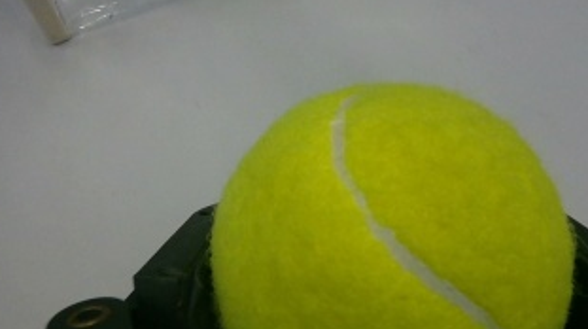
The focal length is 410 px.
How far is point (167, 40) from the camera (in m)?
0.232
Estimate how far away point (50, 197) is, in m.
0.197
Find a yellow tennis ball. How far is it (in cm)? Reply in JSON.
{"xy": [394, 242], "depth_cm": 5.2}
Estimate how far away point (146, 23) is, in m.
0.235
